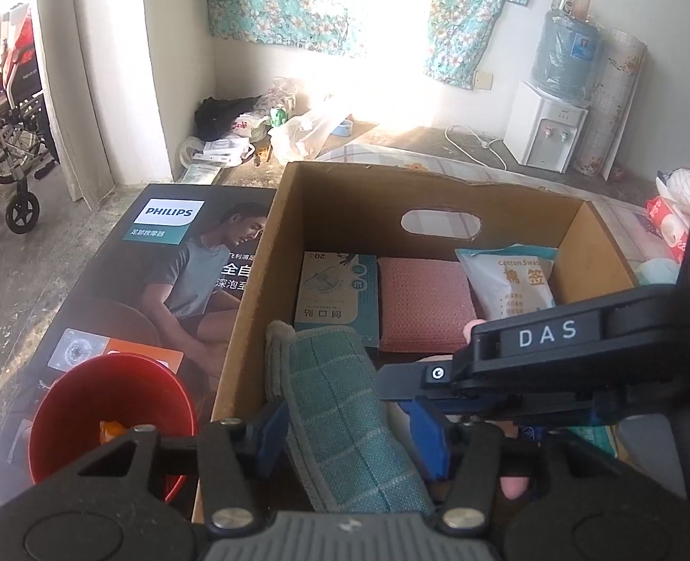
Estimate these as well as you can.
Q1. What's the distance from my viewpoint to the cotton swab pack @ (513, 280)? (in inches)
A1. 13.3

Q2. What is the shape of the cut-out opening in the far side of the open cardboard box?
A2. The opening is an elongated oval.

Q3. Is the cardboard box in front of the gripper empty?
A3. No, the cardboard box contains several items.

Q4. Where along the depth axis is the folded teal checked cloth @ (345, 416), counting from the camera? (in inches)
A4. 8.9

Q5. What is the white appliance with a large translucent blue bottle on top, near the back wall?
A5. A water dispenser

